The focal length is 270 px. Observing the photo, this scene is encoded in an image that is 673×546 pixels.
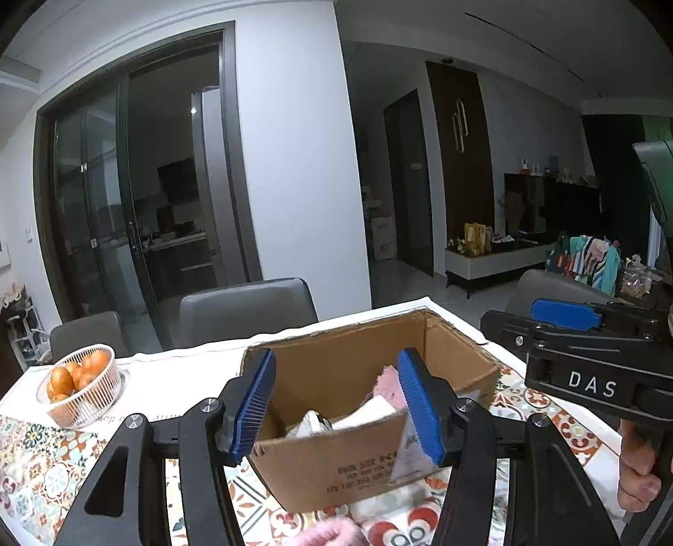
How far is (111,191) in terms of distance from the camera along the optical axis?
1.142 m

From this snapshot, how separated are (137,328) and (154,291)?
0.309 m

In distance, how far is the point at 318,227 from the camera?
139.9 centimetres

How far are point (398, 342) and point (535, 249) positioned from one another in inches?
109.00

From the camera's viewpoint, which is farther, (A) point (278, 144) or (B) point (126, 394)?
(A) point (278, 144)

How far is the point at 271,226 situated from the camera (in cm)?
133.8

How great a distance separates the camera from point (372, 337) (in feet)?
1.048

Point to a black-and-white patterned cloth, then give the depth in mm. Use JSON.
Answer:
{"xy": [314, 421], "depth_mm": 263}

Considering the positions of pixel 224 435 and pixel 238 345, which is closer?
pixel 224 435

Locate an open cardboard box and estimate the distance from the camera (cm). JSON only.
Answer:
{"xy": [367, 465], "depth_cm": 19.0}

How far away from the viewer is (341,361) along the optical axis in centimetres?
31.8

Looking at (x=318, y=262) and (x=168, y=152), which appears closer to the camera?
(x=318, y=262)

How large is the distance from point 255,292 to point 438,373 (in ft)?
1.583

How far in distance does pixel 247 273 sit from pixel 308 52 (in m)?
1.284

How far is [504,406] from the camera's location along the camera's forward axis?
12.05 inches

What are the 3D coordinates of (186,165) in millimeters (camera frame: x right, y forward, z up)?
(-1910, 2887, 1385)

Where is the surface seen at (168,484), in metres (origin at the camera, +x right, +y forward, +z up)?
(-0.225, 0.224, -0.278)

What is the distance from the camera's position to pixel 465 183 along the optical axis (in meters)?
2.317

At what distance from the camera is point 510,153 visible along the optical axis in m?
2.348
